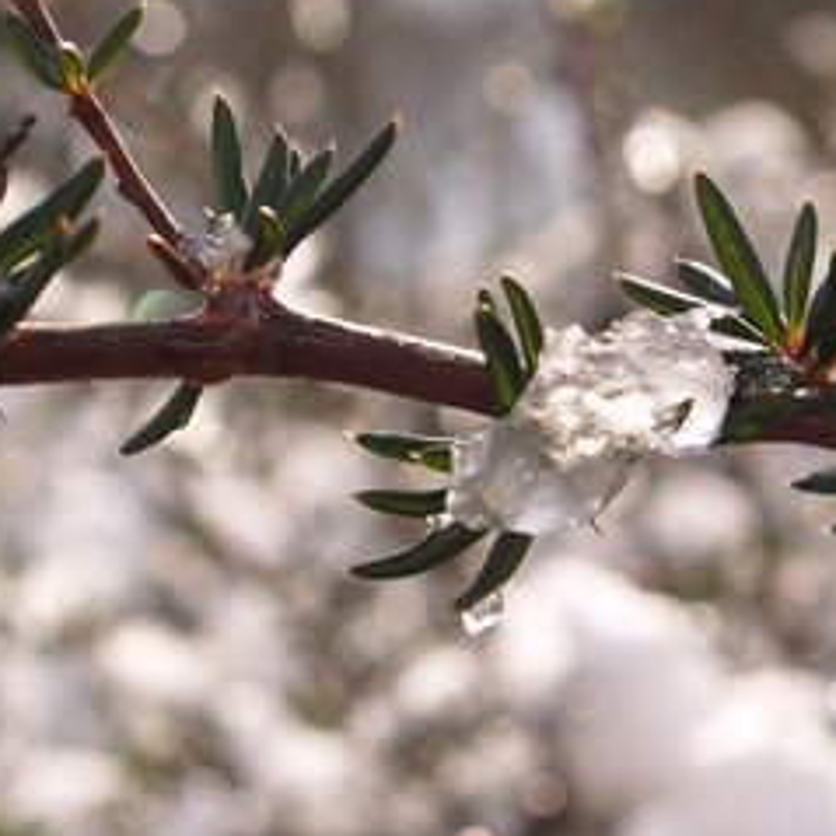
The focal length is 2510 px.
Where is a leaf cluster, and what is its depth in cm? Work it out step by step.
Position in the image: (438, 456)
Edge pixels: (418, 575), (519, 281)
Size in pixels = sqrt((519 - 418)^2 + (575 - 281)^2) = 311 px
True size ≈ 3.0 cm
Distance = focal length * true size / size in pixels = 2510 * 3.0 / 311 = 24.2 cm
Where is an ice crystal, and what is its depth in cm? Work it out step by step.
Position in the image: (592, 421)
Edge pixels: (449, 515), (715, 341)
Size in pixels = sqrt((715 - 449)^2 + (515 - 341)^2) = 318 px
True size ≈ 3.1 cm
Distance = focal length * true size / size in pixels = 2510 * 3.1 / 318 = 24.5 cm
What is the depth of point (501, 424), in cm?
24.4
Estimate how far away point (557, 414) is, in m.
0.244
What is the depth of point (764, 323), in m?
0.250
